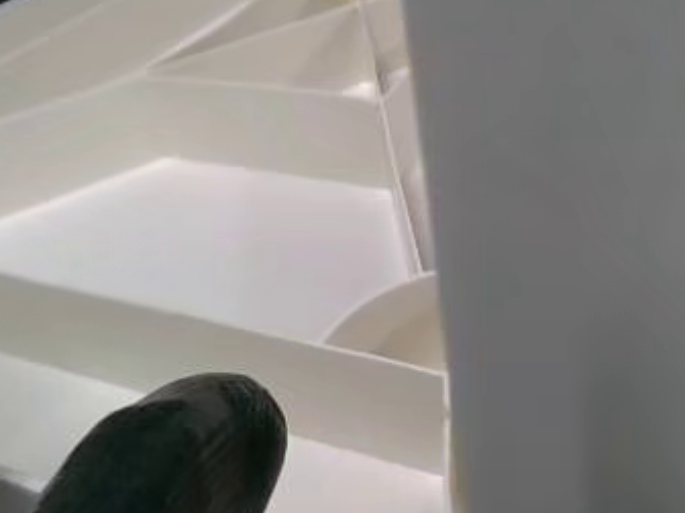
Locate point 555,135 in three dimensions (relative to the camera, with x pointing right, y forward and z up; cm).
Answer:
(1.3, 5.1, 0.8)

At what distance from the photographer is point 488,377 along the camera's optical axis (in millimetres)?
64

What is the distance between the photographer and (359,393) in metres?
0.159

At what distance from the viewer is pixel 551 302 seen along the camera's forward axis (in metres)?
0.056

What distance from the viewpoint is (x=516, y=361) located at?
61 millimetres

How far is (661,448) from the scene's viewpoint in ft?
0.189

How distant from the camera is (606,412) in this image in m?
0.057

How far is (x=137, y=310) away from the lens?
0.596ft

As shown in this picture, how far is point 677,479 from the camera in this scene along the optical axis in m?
0.059

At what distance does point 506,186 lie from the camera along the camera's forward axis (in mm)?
55

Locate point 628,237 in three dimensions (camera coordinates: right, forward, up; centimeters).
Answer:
(1.8, 5.2, 0.1)

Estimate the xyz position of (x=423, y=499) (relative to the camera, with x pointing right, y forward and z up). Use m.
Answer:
(0.016, 0.155, -0.047)
